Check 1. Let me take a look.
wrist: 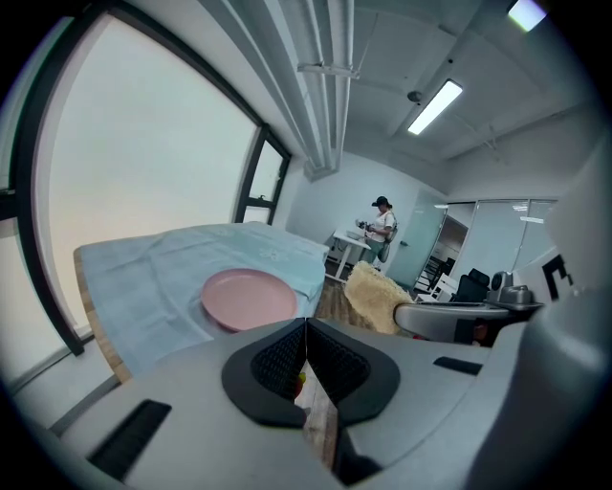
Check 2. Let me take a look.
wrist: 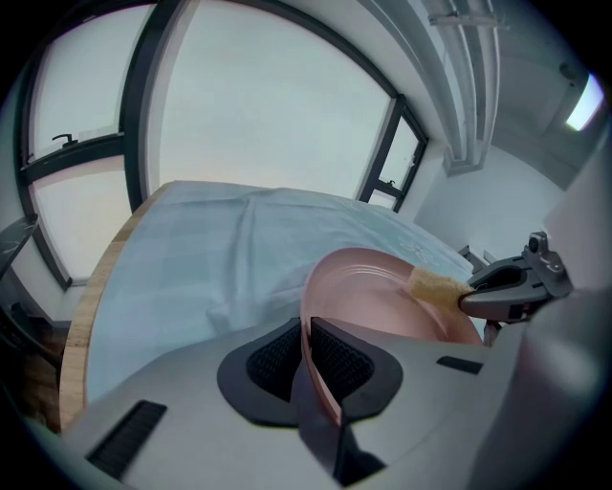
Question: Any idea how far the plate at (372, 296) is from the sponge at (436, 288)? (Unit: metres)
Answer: 0.08

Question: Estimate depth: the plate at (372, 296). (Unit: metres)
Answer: 0.16

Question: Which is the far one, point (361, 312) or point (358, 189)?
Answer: point (358, 189)

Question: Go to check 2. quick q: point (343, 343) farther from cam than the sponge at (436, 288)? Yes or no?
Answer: No.

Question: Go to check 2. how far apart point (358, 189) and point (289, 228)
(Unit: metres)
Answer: 1.19

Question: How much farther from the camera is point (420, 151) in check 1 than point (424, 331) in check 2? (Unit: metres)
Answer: 1.98

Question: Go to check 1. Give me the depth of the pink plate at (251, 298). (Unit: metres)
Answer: 0.36

